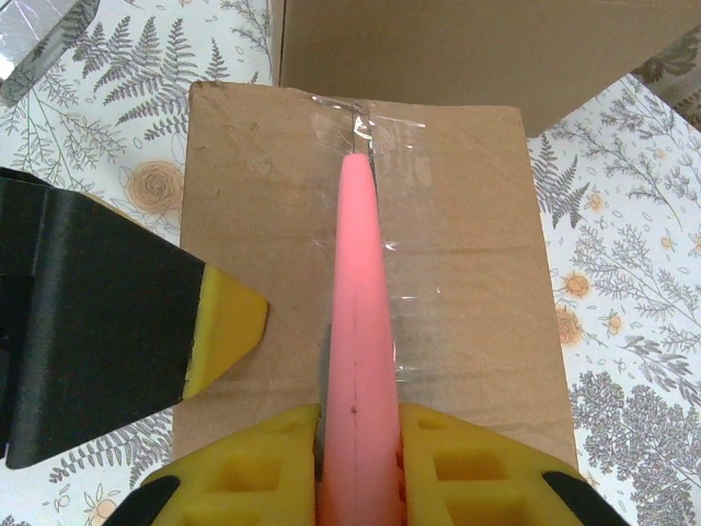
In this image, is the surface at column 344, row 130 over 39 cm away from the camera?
no
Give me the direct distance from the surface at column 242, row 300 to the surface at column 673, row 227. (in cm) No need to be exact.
43 cm
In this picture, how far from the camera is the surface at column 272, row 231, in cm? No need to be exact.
15 cm
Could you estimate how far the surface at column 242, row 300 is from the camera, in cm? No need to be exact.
12 cm
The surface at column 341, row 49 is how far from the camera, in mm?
245 mm
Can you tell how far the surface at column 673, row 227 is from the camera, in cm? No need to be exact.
39 cm
